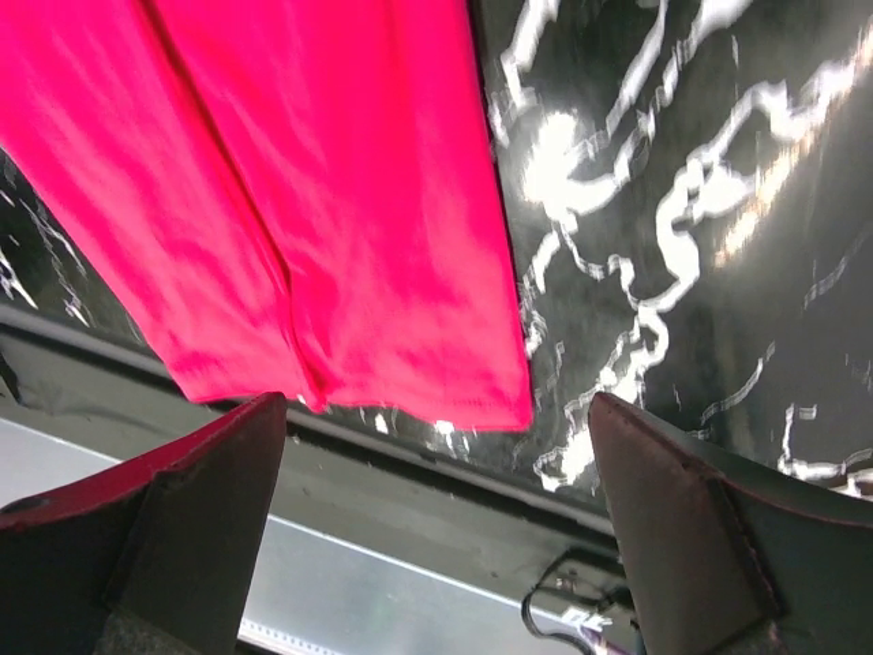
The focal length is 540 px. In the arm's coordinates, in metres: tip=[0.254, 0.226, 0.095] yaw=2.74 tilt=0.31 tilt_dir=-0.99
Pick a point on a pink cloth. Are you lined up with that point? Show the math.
Pink cloth: pixel (268, 169)
Going straight down, the gripper lands at: (492, 248)
Error right in the picture ≈ -0.091 m
Error up in the picture ≈ 0.025 m
Picture right, in the arm's axes = (cos(yaw), sin(yaw)) = (cos(2.74), sin(2.74)) = (-0.920, 0.391)
Picture up, in the arm's axes = (-sin(yaw), cos(yaw)) = (-0.391, -0.920)
Move = error right * picture right + error up * picture up = -0.091 * (-0.920, 0.391) + 0.025 * (-0.391, -0.920) = (0.074, -0.059) m
Goal = tip + move = (0.254, 0.226) + (0.074, -0.059) = (0.328, 0.167) m
Distance to move = sqrt(0.074^2 + (-0.059)^2) = 0.095 m
Lined up (within 0.02 m)? 0.095 >= 0.02, so no
